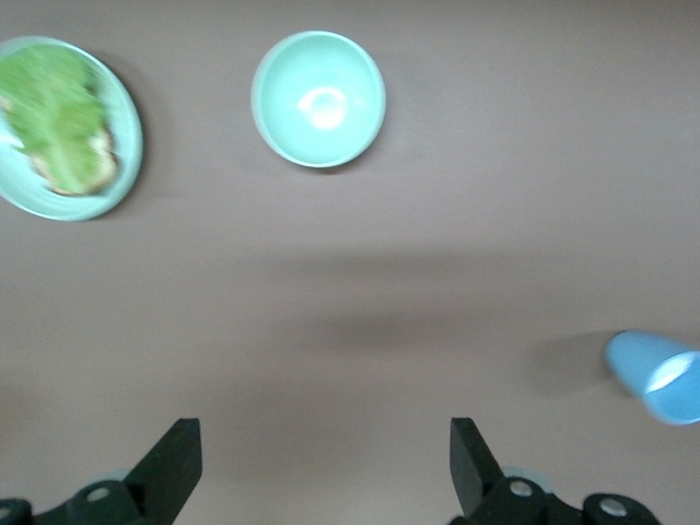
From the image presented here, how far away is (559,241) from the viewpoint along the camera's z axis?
508mm

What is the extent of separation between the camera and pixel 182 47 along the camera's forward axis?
1.583 ft

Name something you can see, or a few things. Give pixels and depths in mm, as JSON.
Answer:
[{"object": "paler cup", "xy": [657, 374], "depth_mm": 435}, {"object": "pale green bowl", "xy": [317, 100], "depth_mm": 479}, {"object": "green plate", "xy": [125, 154], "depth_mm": 501}]

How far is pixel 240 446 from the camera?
581 mm

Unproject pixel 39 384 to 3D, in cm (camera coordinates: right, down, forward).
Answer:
(-42.9, 16.0, 57.5)

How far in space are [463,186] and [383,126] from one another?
0.117m

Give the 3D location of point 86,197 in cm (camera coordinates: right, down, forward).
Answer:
(-32.5, -8.5, 51.3)

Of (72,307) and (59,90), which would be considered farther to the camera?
(72,307)

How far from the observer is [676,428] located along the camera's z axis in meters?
0.551

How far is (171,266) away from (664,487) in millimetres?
716

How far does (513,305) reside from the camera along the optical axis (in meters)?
0.526

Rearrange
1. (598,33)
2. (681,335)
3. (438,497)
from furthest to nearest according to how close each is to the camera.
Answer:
(438,497)
(681,335)
(598,33)

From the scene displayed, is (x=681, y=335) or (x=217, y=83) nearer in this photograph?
(x=217, y=83)

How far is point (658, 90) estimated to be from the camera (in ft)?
1.544

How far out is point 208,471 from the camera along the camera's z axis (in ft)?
1.939

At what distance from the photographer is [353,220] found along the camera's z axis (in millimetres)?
513

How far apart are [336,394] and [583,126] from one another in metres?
0.443

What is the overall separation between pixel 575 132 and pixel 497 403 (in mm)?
346
